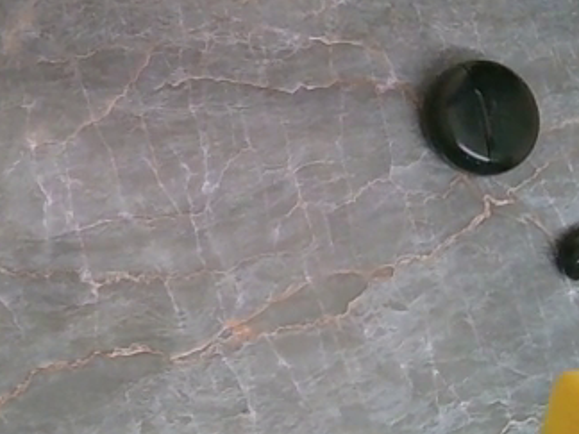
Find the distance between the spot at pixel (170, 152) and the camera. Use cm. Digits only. 27
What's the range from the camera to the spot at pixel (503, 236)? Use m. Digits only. 0.32
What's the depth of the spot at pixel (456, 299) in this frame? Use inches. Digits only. 12
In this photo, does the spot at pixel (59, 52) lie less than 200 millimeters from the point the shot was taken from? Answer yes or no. No
